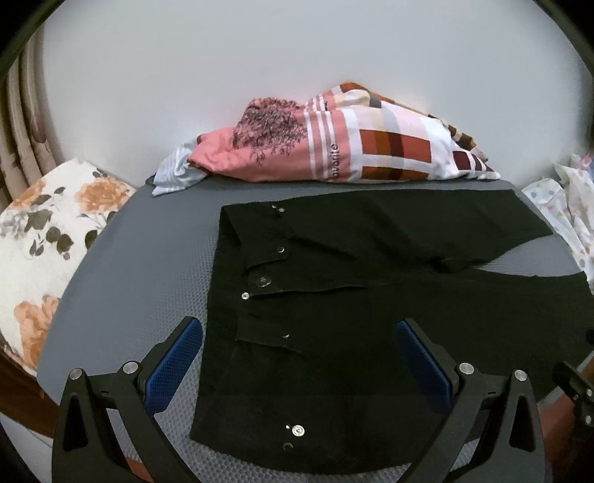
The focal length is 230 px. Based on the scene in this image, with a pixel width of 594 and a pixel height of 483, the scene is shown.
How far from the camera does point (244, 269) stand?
273mm

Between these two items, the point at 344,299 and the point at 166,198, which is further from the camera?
the point at 166,198

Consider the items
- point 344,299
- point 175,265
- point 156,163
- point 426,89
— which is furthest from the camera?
point 156,163

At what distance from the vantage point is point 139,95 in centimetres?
39.7

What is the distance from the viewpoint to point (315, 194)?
1.343ft

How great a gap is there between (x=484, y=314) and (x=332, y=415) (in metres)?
0.214

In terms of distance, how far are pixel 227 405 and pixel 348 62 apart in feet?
2.140

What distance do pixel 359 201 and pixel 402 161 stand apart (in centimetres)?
13.6

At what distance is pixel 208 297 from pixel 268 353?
0.103 meters

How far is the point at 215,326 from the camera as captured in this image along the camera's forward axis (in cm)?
22.4

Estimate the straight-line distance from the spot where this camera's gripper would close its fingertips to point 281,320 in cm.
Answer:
10.1

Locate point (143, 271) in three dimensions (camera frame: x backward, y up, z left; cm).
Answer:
(-30.0, -3.1, 24.4)

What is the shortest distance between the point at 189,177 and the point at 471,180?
70.5cm

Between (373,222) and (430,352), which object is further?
(373,222)

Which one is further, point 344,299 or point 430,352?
point 344,299

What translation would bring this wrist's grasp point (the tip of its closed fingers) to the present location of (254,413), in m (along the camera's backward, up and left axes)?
(-0.026, -0.102, 0.036)

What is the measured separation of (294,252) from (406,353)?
203 mm

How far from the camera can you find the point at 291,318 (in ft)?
0.739

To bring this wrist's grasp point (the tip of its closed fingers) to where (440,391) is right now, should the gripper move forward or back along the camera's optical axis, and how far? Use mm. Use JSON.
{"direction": "back", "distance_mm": 71}

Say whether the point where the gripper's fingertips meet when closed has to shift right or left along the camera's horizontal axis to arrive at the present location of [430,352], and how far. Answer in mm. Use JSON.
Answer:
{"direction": "right", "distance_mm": 54}

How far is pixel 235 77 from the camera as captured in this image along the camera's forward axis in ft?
1.361

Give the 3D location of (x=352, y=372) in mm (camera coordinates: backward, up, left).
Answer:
(-179, -108, -49)

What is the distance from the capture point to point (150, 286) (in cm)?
27.9

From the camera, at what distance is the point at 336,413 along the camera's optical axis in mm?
153

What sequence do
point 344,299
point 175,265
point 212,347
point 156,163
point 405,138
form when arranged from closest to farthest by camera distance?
point 212,347 → point 344,299 → point 175,265 → point 405,138 → point 156,163

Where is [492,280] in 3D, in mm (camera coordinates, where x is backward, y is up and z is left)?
(-237, -42, -281)

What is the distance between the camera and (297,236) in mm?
296
